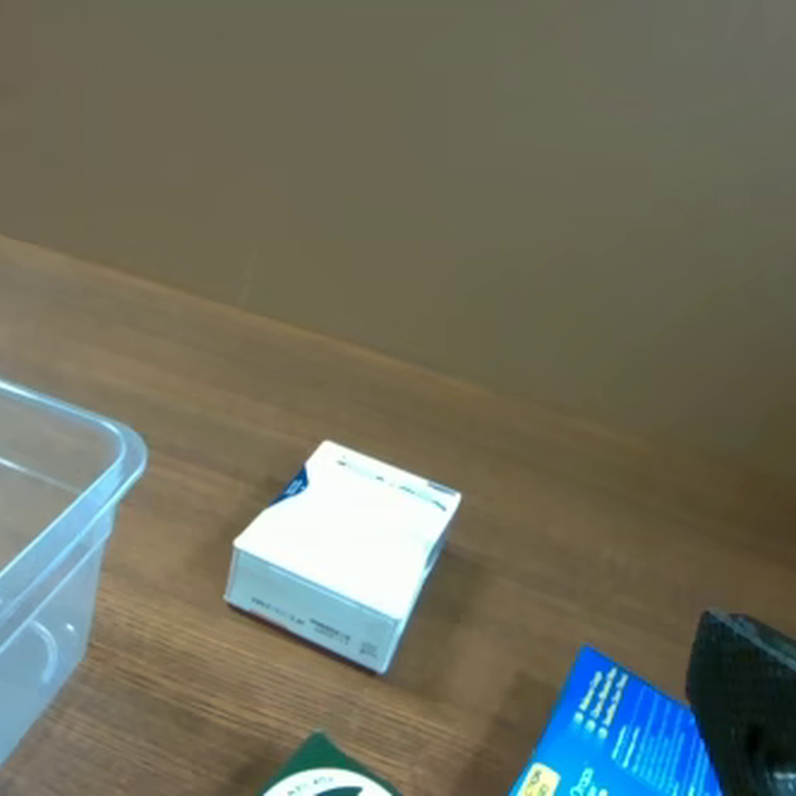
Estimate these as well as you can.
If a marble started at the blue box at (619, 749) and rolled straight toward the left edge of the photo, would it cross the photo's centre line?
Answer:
yes
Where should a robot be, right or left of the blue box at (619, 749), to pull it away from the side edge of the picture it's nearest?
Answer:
left
